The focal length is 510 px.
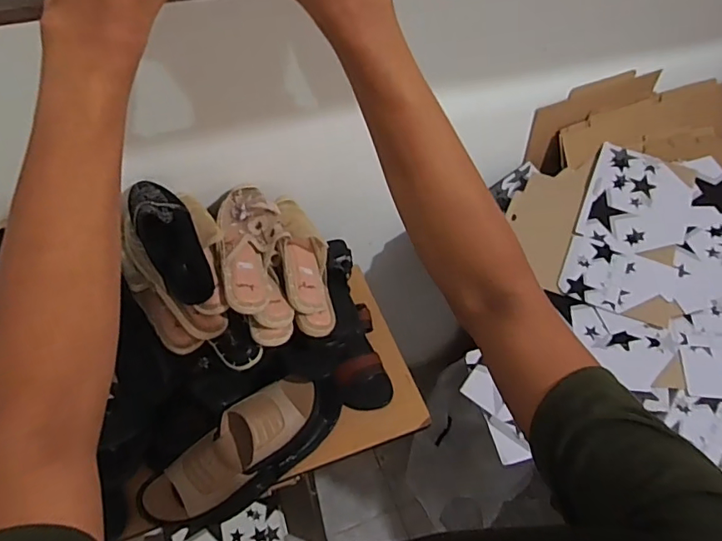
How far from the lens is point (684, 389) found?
89.5 cm

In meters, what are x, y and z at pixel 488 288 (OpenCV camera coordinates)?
(0.097, 0.013, 0.388)

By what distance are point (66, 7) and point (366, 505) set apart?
1568 mm

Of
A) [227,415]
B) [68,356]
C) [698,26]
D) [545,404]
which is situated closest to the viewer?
[68,356]

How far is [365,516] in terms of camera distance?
156.4 centimetres

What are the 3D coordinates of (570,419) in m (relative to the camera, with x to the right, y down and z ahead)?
(0.135, 0.096, 0.331)

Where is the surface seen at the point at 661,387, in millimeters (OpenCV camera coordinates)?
(532, 207, 904)

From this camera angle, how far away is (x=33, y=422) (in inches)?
11.58

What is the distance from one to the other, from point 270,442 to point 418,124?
623 millimetres

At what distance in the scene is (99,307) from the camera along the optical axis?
32.0 cm

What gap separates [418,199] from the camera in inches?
14.97

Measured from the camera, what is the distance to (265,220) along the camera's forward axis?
33.76 inches

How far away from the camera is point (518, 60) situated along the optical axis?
1.058 meters

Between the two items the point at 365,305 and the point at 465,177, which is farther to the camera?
the point at 365,305

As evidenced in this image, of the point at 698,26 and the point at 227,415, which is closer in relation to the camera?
the point at 227,415

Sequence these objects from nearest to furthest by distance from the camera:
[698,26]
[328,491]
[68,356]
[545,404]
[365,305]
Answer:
[68,356], [545,404], [365,305], [698,26], [328,491]

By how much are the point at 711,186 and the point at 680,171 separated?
69 millimetres

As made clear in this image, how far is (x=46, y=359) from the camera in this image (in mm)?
301

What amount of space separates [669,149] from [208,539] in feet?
4.791

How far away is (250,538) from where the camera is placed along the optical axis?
1.292 metres

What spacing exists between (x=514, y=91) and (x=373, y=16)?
0.850 metres

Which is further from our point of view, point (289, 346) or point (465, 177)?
point (289, 346)

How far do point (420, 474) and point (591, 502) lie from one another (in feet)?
4.561
